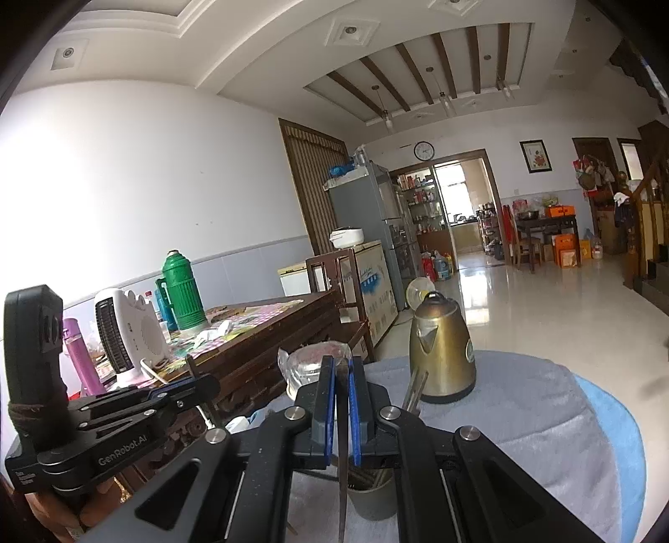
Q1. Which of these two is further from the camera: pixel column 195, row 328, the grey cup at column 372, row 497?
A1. Pixel column 195, row 328 is further away.

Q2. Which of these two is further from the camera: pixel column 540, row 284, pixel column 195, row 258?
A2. Pixel column 540, row 284 is further away.

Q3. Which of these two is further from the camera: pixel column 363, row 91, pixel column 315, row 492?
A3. Pixel column 363, row 91 is further away.

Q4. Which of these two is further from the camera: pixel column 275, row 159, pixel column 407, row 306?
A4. Pixel column 407, row 306 is further away.

